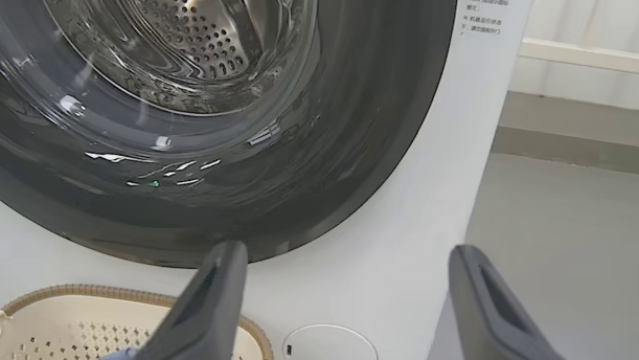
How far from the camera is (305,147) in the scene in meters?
0.384

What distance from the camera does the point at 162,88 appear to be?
46.3 centimetres

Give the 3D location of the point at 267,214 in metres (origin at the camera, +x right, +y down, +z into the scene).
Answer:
(-0.041, 0.027, 0.407)

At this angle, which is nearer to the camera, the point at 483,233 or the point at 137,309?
the point at 137,309

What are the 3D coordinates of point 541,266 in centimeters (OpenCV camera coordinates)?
(35.9, 14.1, 82.8)

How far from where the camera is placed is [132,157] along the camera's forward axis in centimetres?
44.0

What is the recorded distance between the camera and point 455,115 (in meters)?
0.387

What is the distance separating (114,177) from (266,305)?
195mm

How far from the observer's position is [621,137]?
1.136m

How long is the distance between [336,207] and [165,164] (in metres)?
0.153

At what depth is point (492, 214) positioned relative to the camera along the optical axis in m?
0.948

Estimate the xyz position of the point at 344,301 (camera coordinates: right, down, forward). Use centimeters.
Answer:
(2.4, 11.9, 50.3)

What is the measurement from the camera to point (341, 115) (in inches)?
14.31

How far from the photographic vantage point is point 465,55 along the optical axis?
36.3 cm

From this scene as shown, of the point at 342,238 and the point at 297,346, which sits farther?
the point at 297,346

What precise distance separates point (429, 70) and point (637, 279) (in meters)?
0.705

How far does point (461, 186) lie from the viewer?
1.367 feet

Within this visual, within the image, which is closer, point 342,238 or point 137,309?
point 342,238

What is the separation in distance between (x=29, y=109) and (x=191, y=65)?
0.453ft

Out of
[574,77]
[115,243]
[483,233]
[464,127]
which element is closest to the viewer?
[464,127]

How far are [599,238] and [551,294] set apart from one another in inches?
8.56

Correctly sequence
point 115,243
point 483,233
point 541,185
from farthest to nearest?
point 541,185
point 483,233
point 115,243

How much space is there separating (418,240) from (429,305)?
0.077m
